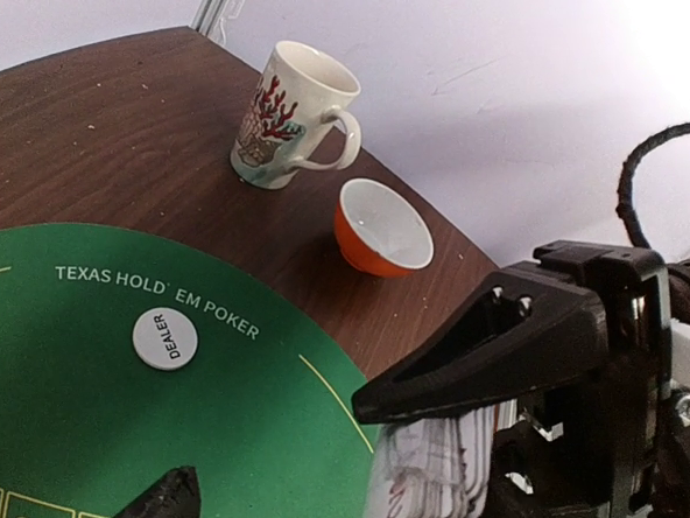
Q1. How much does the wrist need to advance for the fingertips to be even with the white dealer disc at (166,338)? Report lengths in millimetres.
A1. 154 mm

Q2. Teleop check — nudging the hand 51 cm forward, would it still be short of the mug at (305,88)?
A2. No

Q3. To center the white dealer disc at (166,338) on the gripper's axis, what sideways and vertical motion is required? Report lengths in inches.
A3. 4.7 in left, then 2.0 in down

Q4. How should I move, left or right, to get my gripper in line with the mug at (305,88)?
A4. Left

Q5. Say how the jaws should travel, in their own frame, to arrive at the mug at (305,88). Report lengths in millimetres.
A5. 28 mm left, then 116 mm up, then 287 mm forward

